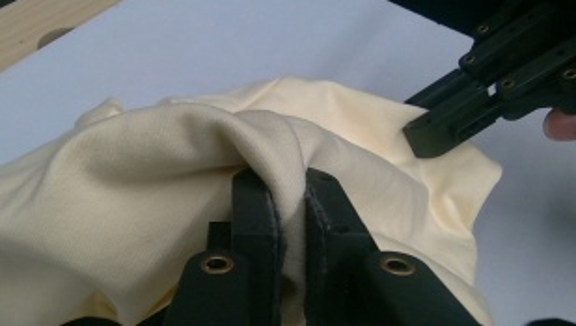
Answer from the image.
depth to pixel column 556, row 125 = 8 inches.
far object pixel column 509, row 71 vs pixel column 511, row 125 = Pixel column 511, row 125.
pixel column 550, row 183 depth from viewpoint = 13 inches.
point-to-point distance pixel column 489, row 293–pixel column 573, row 222 = 4 inches.
pixel column 379, row 49 to pixel column 489, row 293 depth separation = 5 inches.
